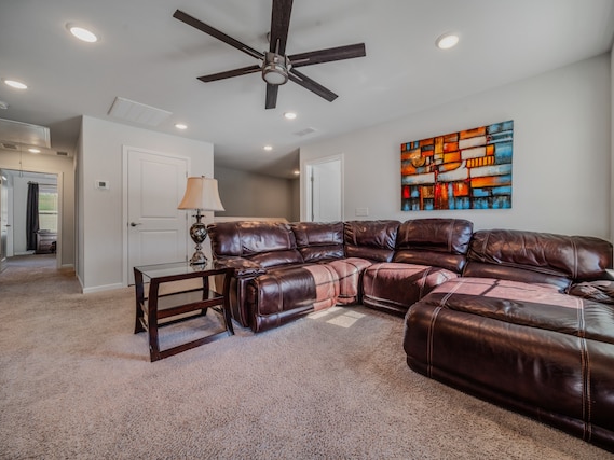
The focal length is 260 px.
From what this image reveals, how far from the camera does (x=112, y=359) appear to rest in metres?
1.84

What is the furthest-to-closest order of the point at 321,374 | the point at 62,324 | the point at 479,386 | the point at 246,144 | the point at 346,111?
the point at 246,144, the point at 346,111, the point at 62,324, the point at 321,374, the point at 479,386

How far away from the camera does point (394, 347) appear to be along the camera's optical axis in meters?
1.87

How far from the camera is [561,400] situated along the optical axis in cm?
102

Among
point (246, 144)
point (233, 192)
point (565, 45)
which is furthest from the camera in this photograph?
point (233, 192)

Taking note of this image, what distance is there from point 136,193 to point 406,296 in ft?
13.5

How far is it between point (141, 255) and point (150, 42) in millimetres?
3041

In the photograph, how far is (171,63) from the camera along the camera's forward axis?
2.44m

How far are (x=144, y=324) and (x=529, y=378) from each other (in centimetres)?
258

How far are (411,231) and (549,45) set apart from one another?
79.4 inches

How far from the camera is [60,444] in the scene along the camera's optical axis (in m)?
1.15

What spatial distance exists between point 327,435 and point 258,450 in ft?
0.96

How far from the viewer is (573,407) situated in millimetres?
995

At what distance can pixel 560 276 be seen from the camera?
1989 millimetres

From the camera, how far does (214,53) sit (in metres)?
2.29

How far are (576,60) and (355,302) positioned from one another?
3141 millimetres

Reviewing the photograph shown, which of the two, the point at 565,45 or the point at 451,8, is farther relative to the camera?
the point at 565,45

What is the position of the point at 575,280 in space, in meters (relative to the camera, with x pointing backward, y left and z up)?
(-1.94, -2.17, -0.41)

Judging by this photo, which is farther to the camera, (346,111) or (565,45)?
(346,111)

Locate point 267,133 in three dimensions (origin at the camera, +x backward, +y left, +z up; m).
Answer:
(-4.36, 0.65, 1.64)

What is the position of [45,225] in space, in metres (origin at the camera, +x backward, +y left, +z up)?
(-8.71, 8.33, 0.14)

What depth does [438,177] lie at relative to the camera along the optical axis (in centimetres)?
317

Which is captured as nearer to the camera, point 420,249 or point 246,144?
point 420,249
